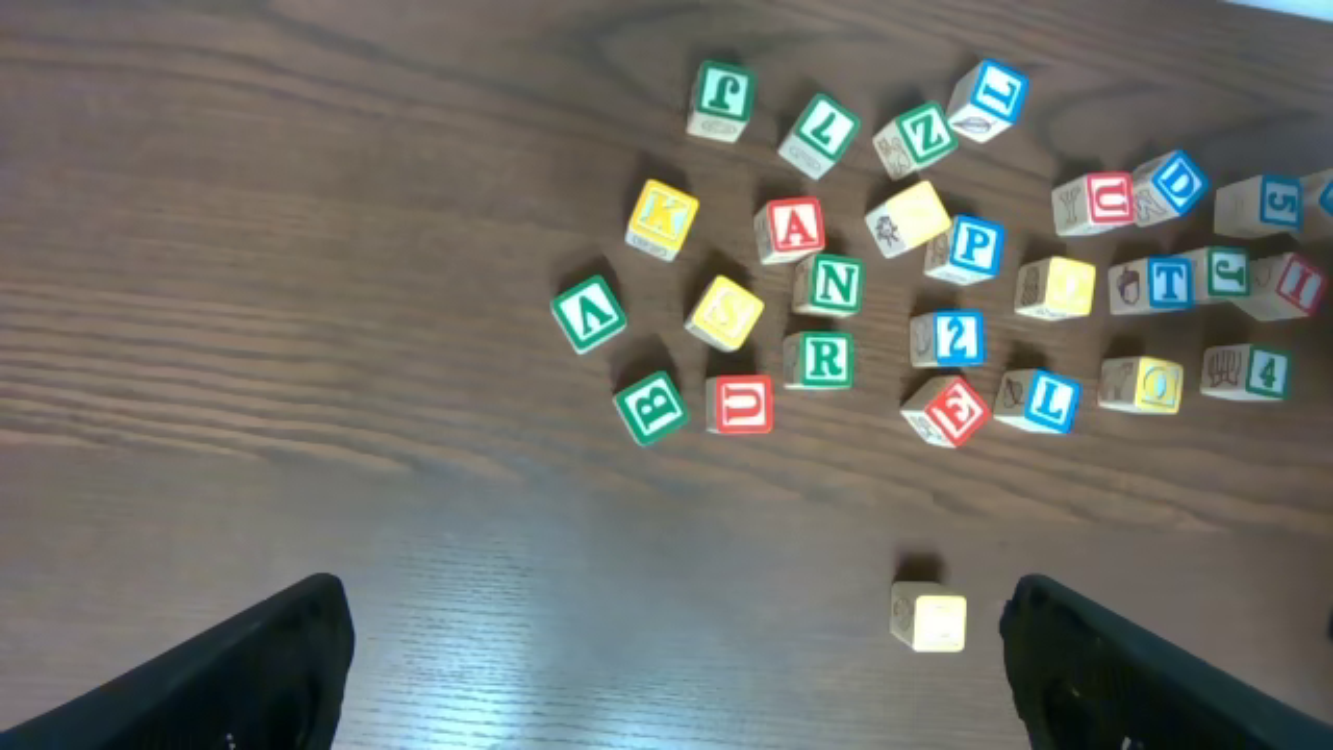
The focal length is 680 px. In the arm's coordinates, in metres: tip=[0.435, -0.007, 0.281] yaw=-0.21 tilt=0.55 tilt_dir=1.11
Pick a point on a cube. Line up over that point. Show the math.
Cube: at (669, 207)
Where the gripper would land: (589, 473)
Gap right in the picture ≈ 0.038 m
Gap up in the picture ≈ 0.142 m
Picture right, in the arm's axes = (cos(yaw), sin(yaw)) = (cos(-0.21), sin(-0.21)) = (0.978, -0.208)
Picture up, in the arm's axes = (-sin(yaw), cos(yaw)) = (0.208, 0.978)
Move = gap right × picture right + gap up × picture up = 0.038 × (0.978, -0.208) + 0.142 × (0.208, 0.978) = (0.067, 0.131) m
Goal = tip + move = (0.435, -0.007) + (0.067, 0.131) = (0.502, 0.124) m
Distance to move = √(0.067² + 0.131²) = 0.147 m
Lined up before moving (within 0.02 m)? 0.147 ≥ 0.02, so no
